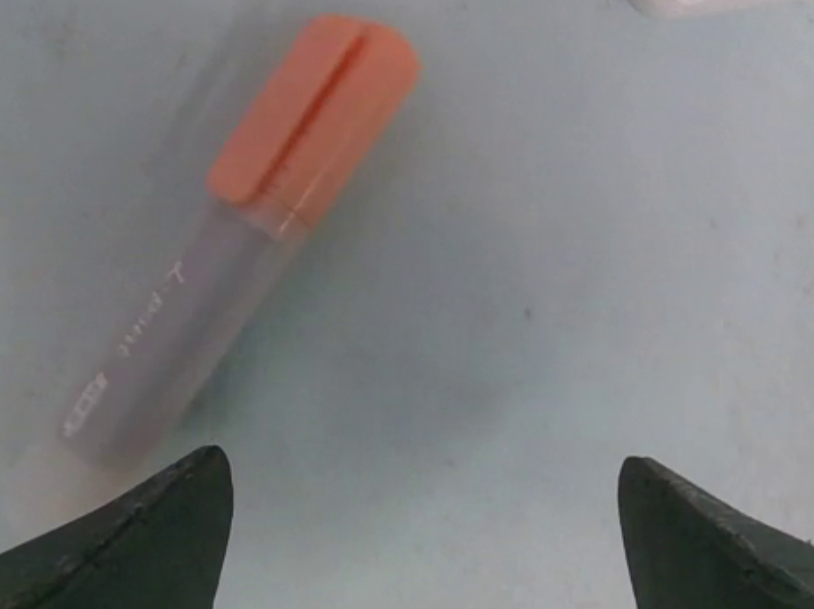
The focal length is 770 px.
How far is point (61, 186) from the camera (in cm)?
15.2
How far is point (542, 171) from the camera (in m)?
0.170
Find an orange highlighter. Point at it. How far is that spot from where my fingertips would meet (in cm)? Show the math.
Where the fingertips would meet: pixel (419, 477), depth: about 14.9 cm
Orange highlighter: pixel (332, 97), depth: about 14.8 cm
Ahead = object depth - fingertip depth = 14.8 - 14.9 = -0.1 cm
Right of the fingertips: about -1.7 cm
Down from the fingertips: about -7.4 cm
Total distance = sqrt(ahead^2 + right^2 + down^2) = sqrt((-0.1)^2 + (-1.7)^2 + (-7.4)^2) = 7.6 cm
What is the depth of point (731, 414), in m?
0.184
